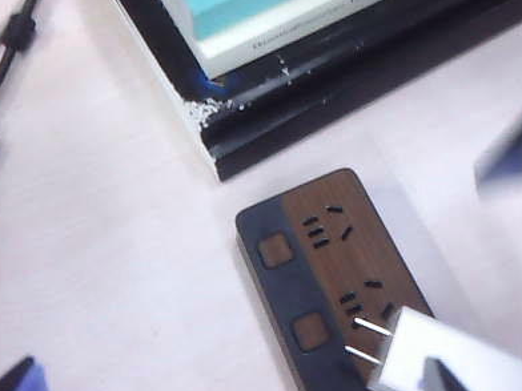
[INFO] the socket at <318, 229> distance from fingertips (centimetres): 21
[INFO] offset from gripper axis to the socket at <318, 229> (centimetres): right 2, down 12
